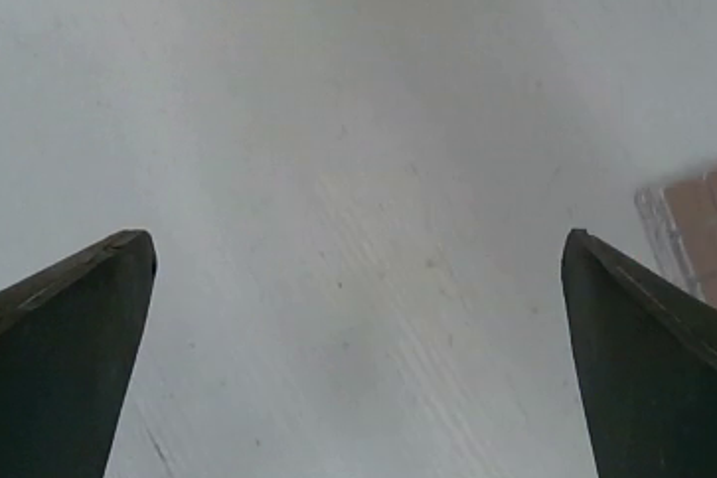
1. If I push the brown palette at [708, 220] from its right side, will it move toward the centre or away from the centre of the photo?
toward the centre
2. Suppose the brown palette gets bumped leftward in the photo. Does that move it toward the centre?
yes
